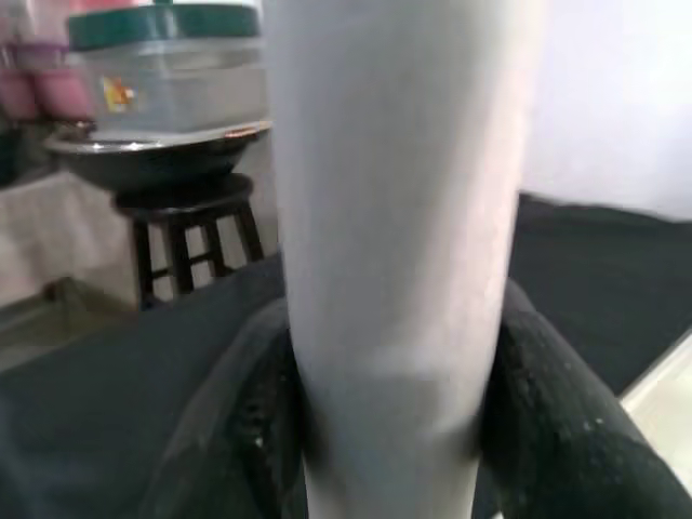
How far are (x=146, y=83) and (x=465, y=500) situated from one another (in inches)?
23.37

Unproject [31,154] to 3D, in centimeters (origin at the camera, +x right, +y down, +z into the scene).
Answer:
(-52.4, -17.2, 73.1)

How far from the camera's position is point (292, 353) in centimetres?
6.9

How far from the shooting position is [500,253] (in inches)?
2.24

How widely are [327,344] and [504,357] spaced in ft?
0.086

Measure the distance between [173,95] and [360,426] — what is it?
575mm

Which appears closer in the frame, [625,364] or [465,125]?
[465,125]

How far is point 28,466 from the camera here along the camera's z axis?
21.4cm

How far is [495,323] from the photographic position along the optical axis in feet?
0.205

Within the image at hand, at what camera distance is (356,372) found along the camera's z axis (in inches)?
2.37

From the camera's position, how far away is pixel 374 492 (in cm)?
7.1

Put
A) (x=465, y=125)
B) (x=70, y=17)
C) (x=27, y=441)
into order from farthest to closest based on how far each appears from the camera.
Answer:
(x=70, y=17) → (x=27, y=441) → (x=465, y=125)

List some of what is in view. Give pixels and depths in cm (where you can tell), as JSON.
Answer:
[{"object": "green-lidded container", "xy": [163, 55], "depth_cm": 51.8}, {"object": "leg", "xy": [395, 216], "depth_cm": 5.3}, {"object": "metal bowl", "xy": [152, 151]}, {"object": "dark stool", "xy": [185, 231]}]

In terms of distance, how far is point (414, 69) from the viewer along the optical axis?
0.052m

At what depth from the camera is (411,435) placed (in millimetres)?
65

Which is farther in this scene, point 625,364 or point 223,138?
point 223,138

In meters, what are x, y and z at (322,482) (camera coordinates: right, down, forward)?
(-0.004, 0.038, 0.074)

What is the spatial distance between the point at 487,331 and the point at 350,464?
31 millimetres
